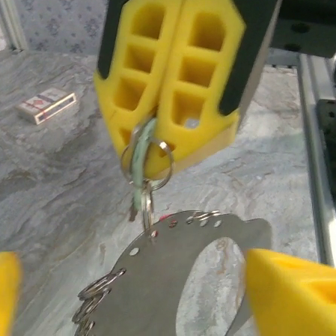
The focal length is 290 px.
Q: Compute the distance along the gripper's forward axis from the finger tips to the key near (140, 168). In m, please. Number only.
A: 0.020
